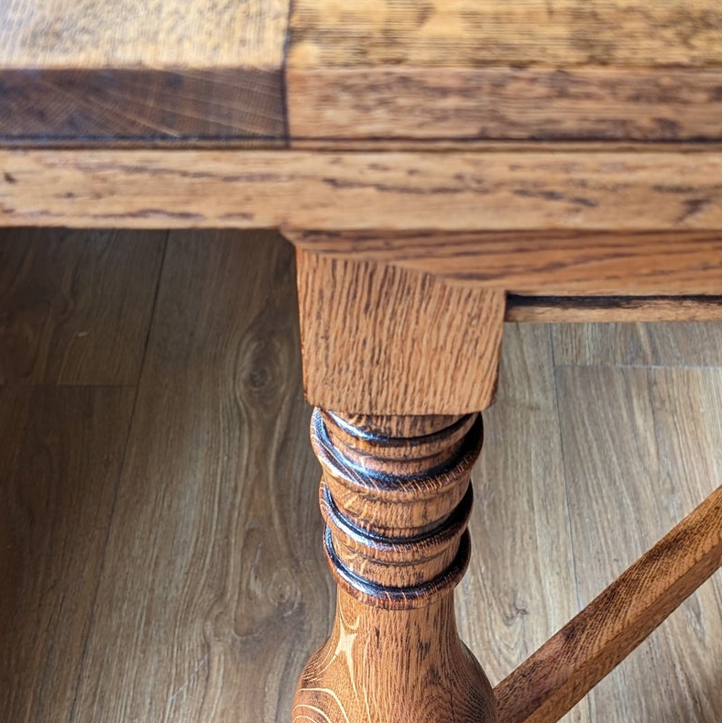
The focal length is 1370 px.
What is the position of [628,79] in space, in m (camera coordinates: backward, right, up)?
(-0.40, 0.08, 0.08)

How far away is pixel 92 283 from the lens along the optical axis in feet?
4.16

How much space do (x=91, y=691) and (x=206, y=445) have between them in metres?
0.24

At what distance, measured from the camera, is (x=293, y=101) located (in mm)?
403

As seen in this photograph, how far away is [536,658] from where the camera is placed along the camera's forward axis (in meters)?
0.80

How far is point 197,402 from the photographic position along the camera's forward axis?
1.15m

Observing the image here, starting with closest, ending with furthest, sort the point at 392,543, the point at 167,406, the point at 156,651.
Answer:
the point at 392,543
the point at 156,651
the point at 167,406

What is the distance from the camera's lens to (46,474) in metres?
1.09

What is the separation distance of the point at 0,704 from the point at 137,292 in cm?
44

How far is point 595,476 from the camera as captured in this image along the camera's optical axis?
1086 mm

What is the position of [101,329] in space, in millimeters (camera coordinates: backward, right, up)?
(-1221, -232, 29)

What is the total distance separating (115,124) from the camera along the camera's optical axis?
1.33ft

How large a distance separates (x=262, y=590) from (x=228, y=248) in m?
0.41

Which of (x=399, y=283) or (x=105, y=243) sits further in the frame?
(x=105, y=243)

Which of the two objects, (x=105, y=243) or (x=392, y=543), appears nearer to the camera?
(x=392, y=543)

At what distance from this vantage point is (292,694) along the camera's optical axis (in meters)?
0.94

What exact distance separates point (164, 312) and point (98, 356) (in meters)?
0.08

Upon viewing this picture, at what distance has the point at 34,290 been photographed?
1259mm

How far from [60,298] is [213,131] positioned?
876mm

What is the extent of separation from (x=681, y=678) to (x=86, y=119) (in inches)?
27.5

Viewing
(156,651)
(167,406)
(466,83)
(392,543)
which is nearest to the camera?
(466,83)

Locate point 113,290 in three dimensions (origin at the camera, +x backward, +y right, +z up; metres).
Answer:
(-1.26, -0.23, 0.07)

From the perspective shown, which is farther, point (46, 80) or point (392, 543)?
point (392, 543)
